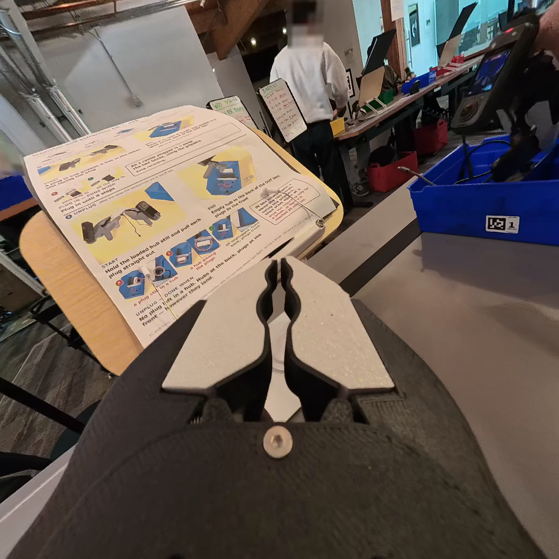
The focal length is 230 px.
<question>Please identify which of the blue bin at pixel (472, 205) and the grey table at pixel (453, 332) is nearest the camera.</question>
<answer>the grey table</answer>
<question>Farther one, the wooden stand at pixel (69, 287) or the person at pixel (308, 81)?</question>
<answer>the person</answer>
<question>Could you estimate how far the instruction sheet at pixel (169, 205) is from the camera?</question>
<answer>approximately 28.8 centimetres</answer>
<question>What's the range from the camera to the spot at (440, 48)?</question>
<answer>approximately 324.6 centimetres</answer>
<question>In this picture, how far from the camera is the spot at (261, 234)?</question>
<answer>approximately 27.8 centimetres</answer>
